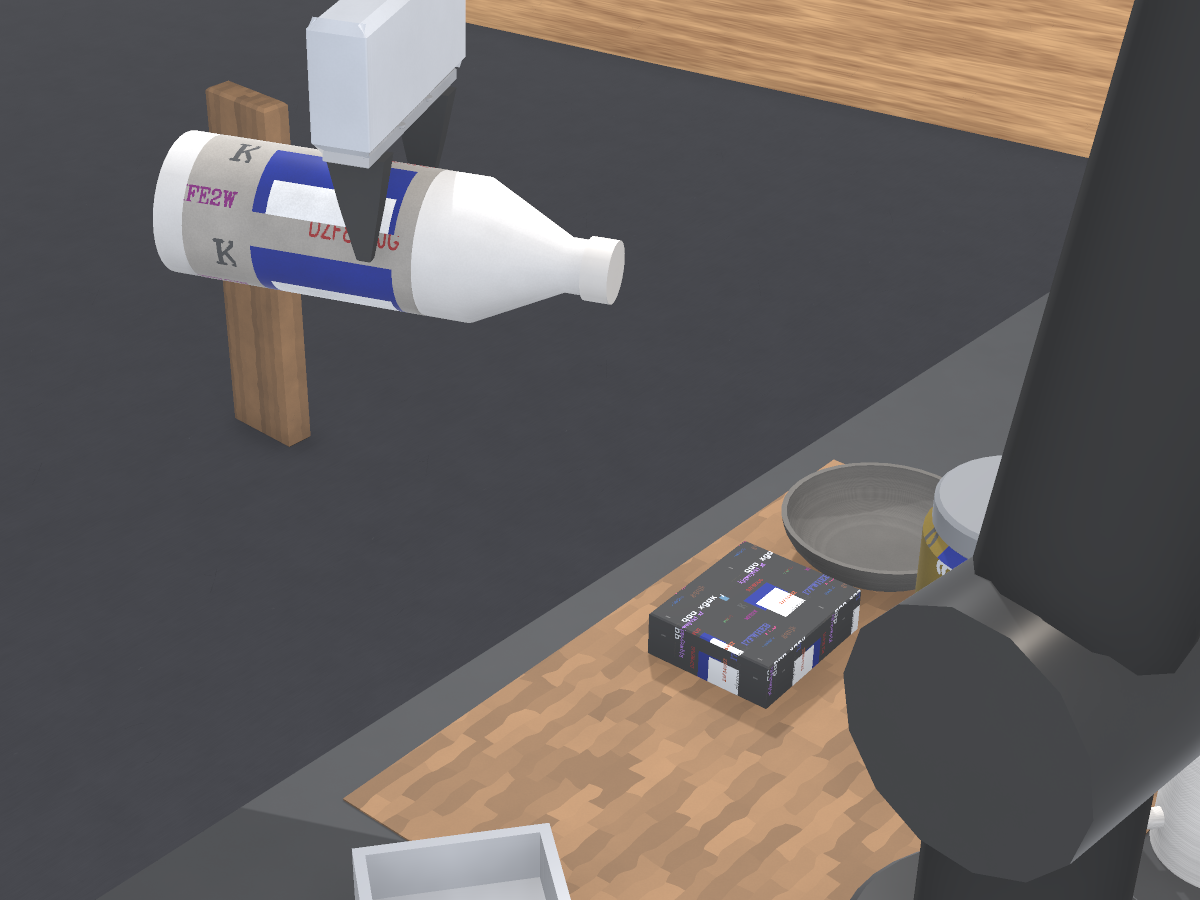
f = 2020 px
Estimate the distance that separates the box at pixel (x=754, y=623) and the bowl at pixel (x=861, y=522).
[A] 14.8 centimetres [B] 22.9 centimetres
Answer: [A]
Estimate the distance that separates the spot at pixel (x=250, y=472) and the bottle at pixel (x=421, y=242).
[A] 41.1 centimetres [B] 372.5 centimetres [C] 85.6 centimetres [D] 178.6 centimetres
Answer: [D]
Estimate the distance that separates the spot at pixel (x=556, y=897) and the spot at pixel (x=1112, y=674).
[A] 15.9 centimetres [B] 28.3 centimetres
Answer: [B]
